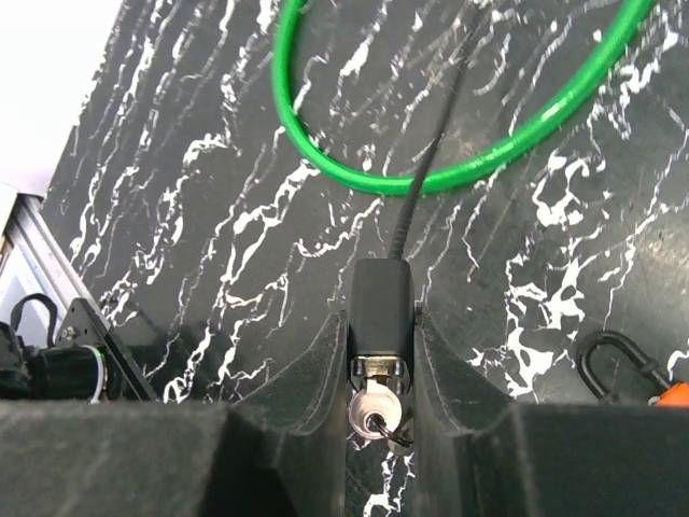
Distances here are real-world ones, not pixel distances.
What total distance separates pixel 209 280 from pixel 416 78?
0.802 ft

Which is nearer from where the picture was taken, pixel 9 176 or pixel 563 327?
pixel 563 327

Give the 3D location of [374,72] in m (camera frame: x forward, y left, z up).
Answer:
(0.341, -0.022, 0.135)

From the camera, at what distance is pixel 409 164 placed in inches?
12.31

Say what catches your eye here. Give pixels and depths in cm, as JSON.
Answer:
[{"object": "silver key", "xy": [370, 409], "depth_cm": 11.9}]

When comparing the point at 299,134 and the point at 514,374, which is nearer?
the point at 514,374

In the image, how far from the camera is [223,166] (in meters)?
0.430

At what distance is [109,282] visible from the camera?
0.525 meters

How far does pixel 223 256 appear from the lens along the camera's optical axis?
0.416 m

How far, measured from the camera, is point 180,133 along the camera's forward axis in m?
0.478

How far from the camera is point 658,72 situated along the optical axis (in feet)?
0.747

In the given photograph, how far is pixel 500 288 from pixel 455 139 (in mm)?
100

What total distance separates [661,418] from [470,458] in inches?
0.75

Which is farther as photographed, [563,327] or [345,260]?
[345,260]

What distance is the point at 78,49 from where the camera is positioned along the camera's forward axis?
1.989 feet

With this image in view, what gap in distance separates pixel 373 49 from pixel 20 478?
35.6cm

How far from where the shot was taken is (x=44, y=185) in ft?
2.188

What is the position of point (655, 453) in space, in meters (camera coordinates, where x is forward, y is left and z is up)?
(0.029, -0.021, -0.013)
